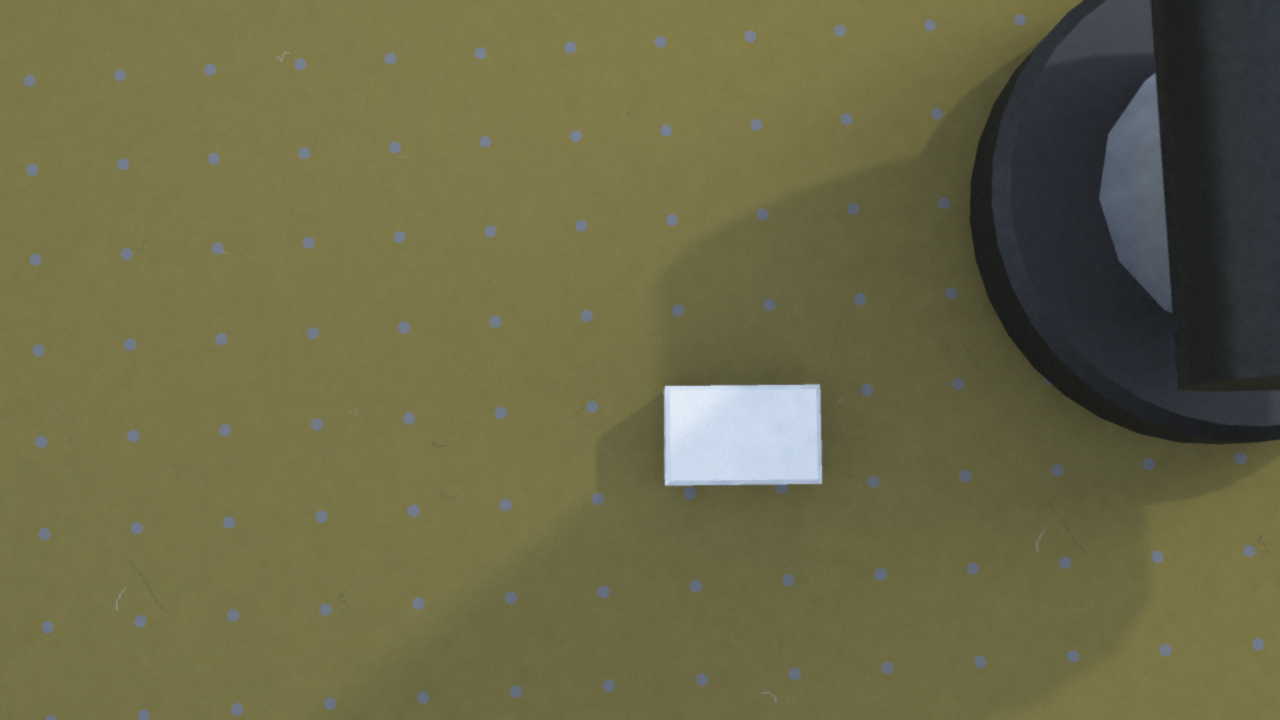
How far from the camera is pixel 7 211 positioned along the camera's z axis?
1.426ft

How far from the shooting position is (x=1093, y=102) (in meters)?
0.401

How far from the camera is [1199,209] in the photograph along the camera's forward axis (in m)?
0.303

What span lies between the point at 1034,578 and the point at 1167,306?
86 millimetres

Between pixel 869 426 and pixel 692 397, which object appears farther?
pixel 869 426

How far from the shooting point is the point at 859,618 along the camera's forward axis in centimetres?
42.6

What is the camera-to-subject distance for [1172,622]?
0.426 meters

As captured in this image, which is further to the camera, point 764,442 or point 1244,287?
point 764,442

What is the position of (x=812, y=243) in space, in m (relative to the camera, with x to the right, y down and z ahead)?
(0.049, -0.033, 0.434)

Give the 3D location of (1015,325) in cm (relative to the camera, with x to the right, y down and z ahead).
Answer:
(10.3, -0.9, 41.6)

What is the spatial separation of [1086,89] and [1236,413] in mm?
93

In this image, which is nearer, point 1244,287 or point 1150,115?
point 1244,287

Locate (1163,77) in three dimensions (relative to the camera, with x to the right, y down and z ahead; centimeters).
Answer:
(11.0, -5.9, 32.0)

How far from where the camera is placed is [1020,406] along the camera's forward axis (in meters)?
0.430

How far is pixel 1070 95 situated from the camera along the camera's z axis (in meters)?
0.401

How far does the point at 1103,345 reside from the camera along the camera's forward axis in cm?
39.6

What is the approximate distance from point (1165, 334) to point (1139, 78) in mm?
68

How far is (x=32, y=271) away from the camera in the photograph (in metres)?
0.433

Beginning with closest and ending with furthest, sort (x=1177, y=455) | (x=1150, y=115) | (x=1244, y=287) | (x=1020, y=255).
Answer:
(x=1244, y=287)
(x=1150, y=115)
(x=1020, y=255)
(x=1177, y=455)

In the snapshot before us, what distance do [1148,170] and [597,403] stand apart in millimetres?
160

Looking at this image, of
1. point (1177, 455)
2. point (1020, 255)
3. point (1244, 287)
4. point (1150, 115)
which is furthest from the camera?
point (1177, 455)

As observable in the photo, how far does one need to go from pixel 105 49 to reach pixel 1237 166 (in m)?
0.310

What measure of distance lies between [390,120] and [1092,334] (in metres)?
0.203
